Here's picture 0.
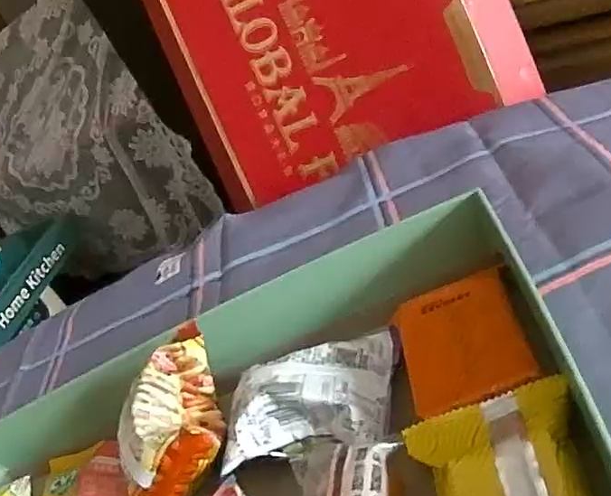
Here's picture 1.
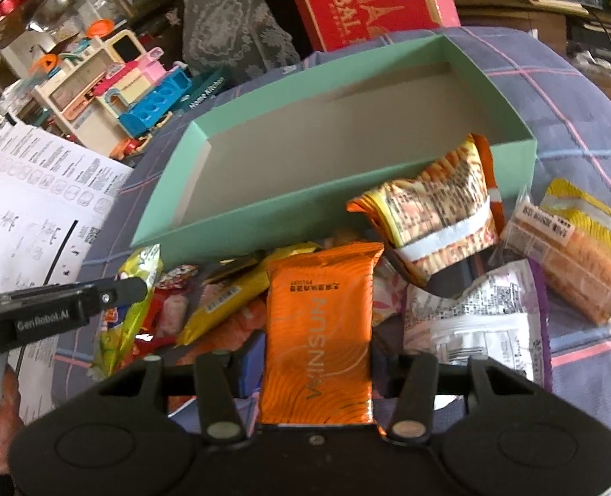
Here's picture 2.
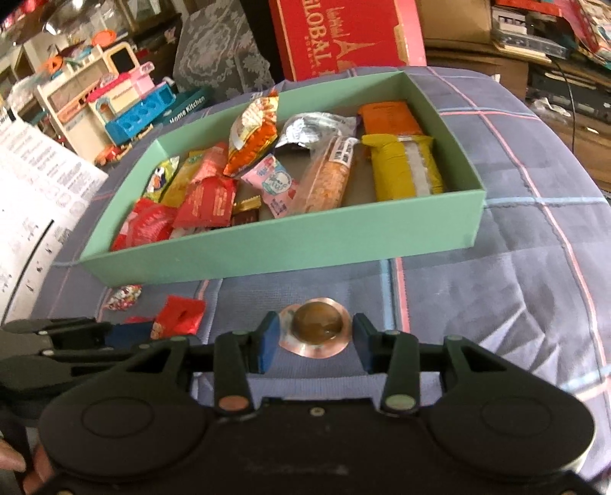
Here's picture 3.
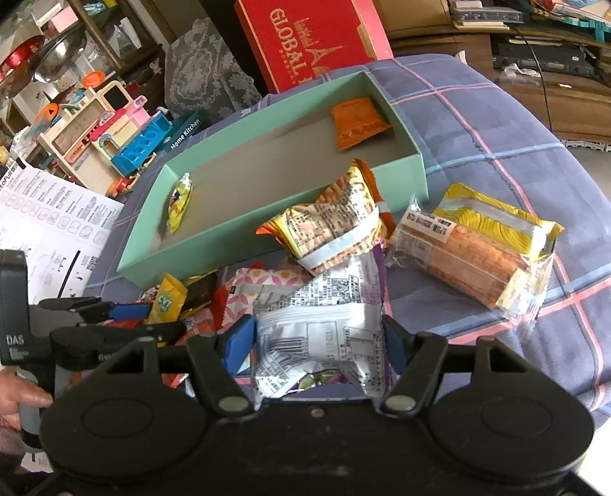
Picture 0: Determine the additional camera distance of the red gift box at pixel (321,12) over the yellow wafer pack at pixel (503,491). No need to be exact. 41 centimeters
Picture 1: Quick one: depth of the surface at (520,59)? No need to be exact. 31 centimeters
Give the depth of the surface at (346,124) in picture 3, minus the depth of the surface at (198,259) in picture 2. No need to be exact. 12 centimeters
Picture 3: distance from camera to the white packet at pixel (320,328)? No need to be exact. 13 centimeters
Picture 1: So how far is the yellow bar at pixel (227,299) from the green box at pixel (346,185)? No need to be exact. 12 centimeters
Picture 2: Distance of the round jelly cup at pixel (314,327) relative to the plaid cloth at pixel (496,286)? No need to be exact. 13 centimeters
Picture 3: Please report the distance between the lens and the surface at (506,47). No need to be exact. 54 centimeters
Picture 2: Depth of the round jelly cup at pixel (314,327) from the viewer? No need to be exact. 13 centimeters
